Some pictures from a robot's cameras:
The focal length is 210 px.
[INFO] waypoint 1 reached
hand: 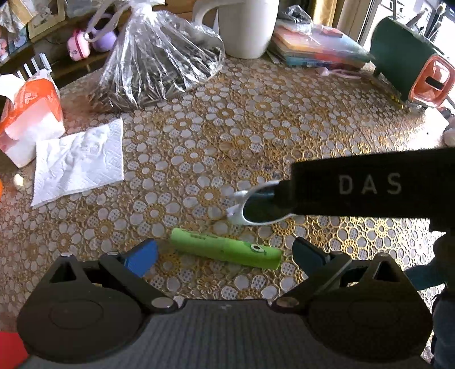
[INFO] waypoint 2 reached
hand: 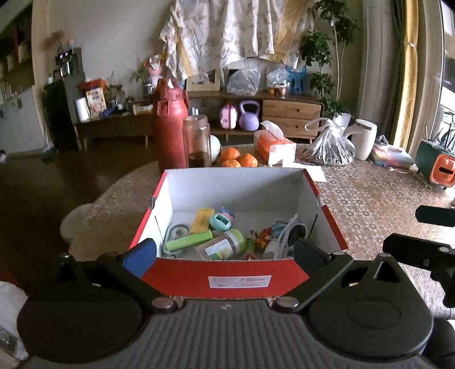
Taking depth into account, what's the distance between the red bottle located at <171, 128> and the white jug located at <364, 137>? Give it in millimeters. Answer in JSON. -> {"estimate_mm": 634}
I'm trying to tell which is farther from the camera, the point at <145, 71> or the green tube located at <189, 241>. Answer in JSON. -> {"estimate": "point at <145, 71>"}
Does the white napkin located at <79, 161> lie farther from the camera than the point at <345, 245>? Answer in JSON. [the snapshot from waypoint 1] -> {"estimate": true}
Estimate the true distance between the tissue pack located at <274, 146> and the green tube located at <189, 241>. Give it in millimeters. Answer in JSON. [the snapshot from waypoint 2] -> {"estimate_mm": 383}
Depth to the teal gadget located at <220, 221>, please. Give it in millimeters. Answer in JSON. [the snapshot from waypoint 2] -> {"estimate_mm": 368}
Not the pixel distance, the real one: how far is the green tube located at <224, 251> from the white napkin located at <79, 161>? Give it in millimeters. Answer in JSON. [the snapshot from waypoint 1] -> {"estimate_mm": 179}
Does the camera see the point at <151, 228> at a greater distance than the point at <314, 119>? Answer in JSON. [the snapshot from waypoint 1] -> {"estimate": false}
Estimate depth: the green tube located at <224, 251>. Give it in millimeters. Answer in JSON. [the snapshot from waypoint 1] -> {"estimate_mm": 144}
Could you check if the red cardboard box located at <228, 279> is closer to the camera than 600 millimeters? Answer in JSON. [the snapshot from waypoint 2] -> {"estimate": true}
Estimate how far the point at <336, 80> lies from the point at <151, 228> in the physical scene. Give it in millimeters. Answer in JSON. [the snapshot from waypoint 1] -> {"estimate_mm": 346}
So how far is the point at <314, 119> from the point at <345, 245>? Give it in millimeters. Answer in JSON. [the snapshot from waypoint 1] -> {"estimate_mm": 151}
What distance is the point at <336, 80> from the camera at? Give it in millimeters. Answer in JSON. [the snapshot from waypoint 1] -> {"estimate_mm": 285}
